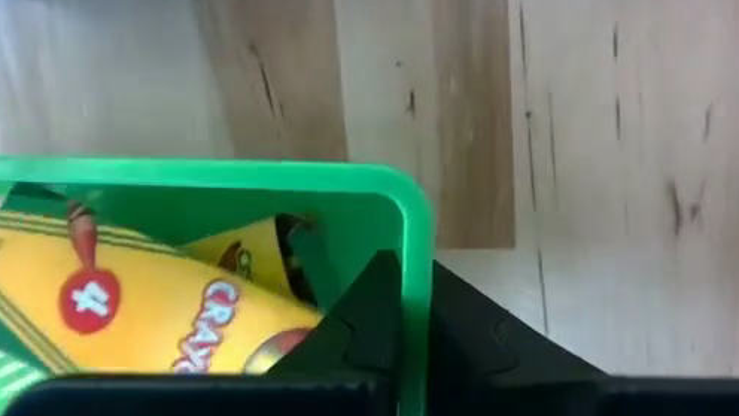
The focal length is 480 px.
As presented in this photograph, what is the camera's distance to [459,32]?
0.395ft

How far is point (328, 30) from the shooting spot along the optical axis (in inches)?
5.07

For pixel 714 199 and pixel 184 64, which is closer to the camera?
pixel 714 199

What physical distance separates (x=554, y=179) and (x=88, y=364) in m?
0.118

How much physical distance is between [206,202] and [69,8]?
0.273ft

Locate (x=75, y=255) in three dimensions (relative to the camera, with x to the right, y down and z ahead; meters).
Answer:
(-0.068, 0.011, 0.109)

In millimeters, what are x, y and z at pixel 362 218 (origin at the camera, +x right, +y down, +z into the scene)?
(-2, 3, 123)

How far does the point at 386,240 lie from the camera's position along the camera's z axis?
0.399 ft

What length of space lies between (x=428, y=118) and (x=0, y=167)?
95 mm

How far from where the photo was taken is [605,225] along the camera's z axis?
0.402ft

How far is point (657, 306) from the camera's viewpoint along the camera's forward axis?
124 millimetres

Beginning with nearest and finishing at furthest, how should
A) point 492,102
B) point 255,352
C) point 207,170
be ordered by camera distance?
point 207,170 → point 255,352 → point 492,102

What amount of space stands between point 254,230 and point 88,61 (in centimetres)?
8.6

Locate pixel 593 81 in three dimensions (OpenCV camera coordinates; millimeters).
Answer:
(53, -30, 115)

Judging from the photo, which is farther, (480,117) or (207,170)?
(480,117)

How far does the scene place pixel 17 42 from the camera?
157 millimetres

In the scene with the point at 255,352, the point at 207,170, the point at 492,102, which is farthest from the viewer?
the point at 492,102

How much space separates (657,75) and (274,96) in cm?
9.7

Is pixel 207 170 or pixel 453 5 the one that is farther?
pixel 453 5

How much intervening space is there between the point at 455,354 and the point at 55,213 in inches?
3.89

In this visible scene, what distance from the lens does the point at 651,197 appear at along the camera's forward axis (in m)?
0.118

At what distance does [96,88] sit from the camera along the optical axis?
0.153 meters

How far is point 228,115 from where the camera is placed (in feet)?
0.467
